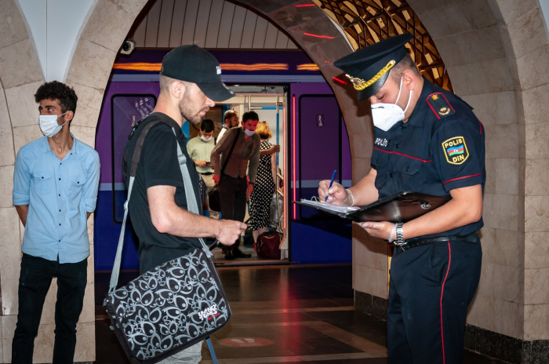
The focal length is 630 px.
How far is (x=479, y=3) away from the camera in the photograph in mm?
4605

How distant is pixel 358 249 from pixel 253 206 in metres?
3.52

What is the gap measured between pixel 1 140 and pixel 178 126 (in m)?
2.58

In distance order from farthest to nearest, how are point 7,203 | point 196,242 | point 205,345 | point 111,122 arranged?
1. point 111,122
2. point 205,345
3. point 7,203
4. point 196,242

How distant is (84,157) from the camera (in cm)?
412

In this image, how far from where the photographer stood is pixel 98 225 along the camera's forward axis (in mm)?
8617

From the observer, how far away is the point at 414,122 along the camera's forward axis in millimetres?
2711

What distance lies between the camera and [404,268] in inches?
106

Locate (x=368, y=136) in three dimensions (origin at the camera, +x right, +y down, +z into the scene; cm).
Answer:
(93, -45, 621)

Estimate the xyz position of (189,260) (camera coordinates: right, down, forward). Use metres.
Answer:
(-0.31, 0.29, 2.31)

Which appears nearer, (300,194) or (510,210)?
(510,210)

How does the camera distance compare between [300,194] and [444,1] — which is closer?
[444,1]

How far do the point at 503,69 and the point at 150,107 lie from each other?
17.4ft

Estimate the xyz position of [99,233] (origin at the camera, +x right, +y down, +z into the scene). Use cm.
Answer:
(-241, 71, 865)

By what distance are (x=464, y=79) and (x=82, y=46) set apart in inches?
117

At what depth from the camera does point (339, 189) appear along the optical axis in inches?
118

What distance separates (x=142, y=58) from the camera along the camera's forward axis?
28.6 feet

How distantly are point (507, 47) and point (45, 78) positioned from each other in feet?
11.1

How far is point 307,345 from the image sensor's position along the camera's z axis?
17.3 feet

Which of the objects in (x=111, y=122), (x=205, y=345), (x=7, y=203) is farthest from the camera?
(x=111, y=122)

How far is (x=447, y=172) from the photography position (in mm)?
2533

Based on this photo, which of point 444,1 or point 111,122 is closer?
point 444,1

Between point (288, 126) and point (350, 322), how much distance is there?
3.74 metres
